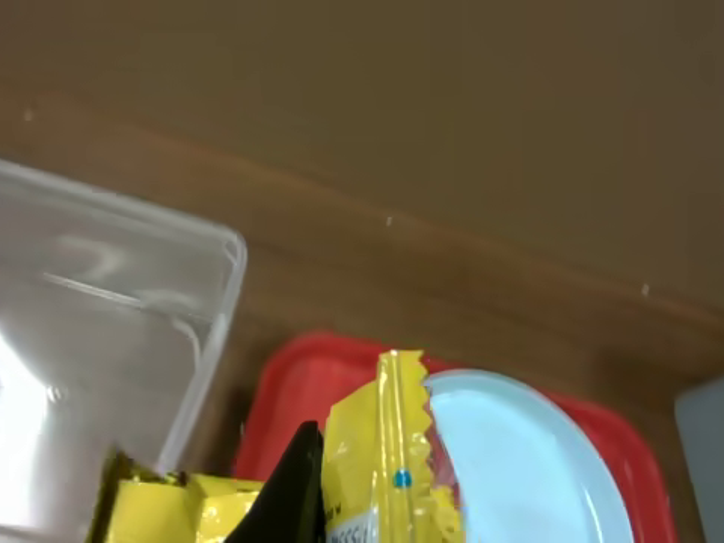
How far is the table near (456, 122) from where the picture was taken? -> Approximately 40.7cm.
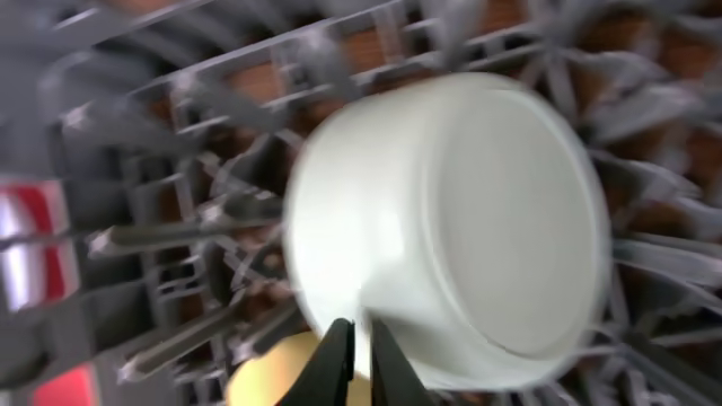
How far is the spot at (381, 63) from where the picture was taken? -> Approximately 21.0cm.
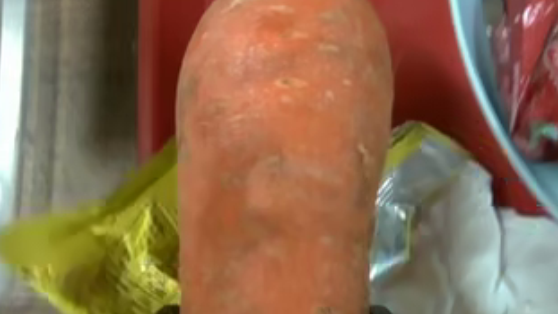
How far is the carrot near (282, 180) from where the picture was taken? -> Approximately 8.5cm.
